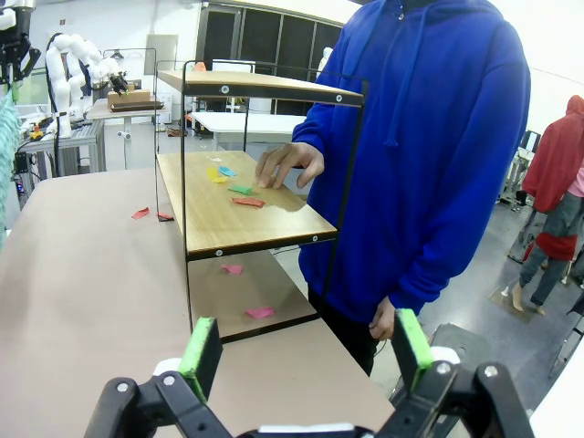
Is the blue hoodie located at <429, 155> in excess of 20 centimetres from the lens?
1. Yes 2. No
-> 1
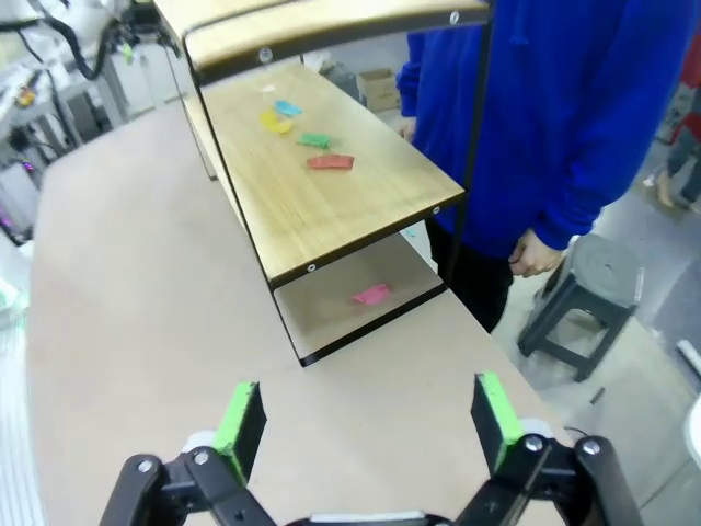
Is pixel <308, 449> in excess of 90 centimetres from the lens?
1. No 2. Yes
-> 1
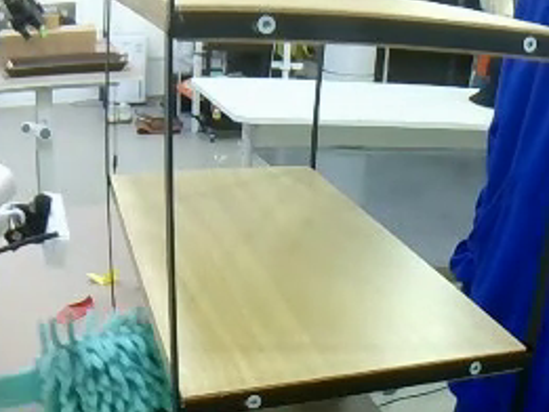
Is pixel <541, 55> in excess of 20 centimetres from the lens?
1. No 2. Yes
-> 2
